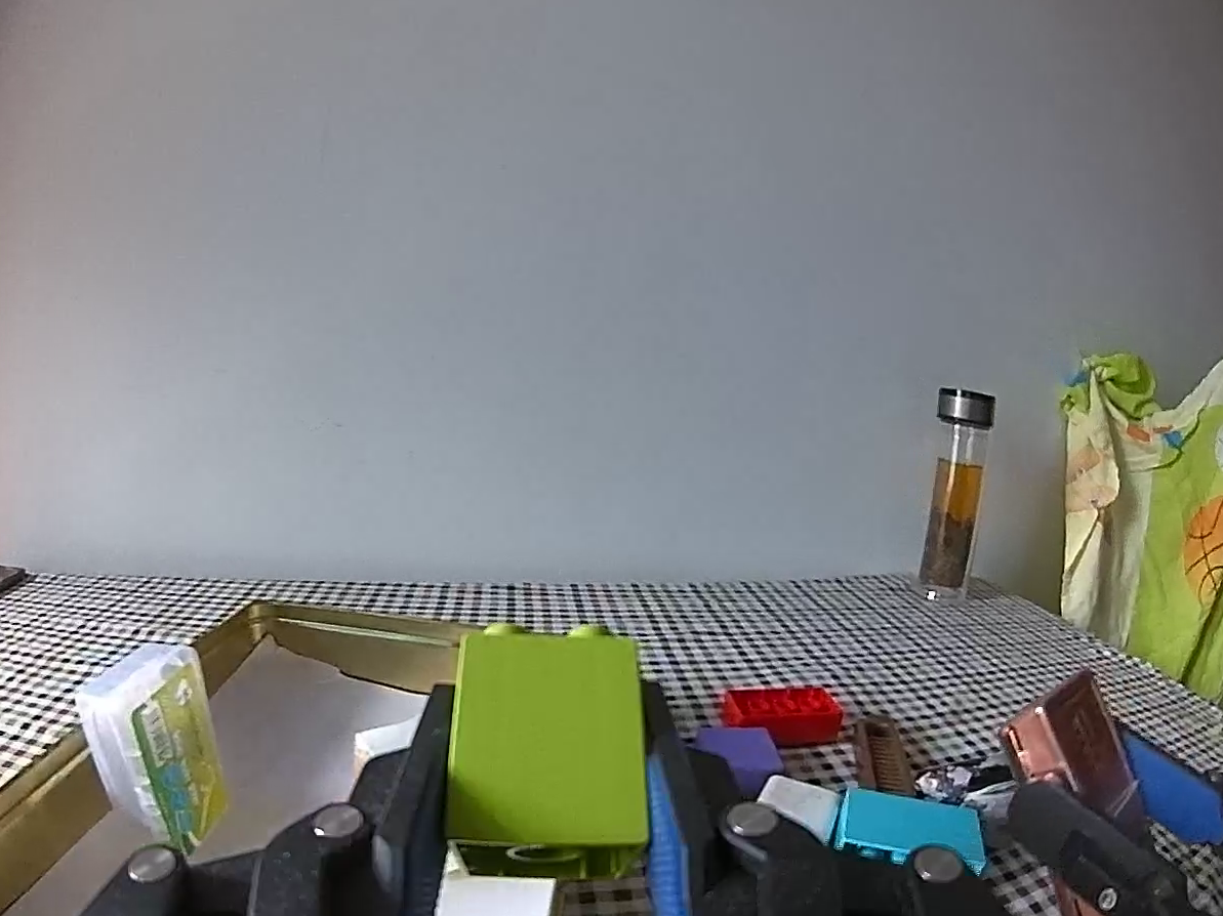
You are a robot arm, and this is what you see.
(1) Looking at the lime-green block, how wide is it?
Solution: 3.1cm.
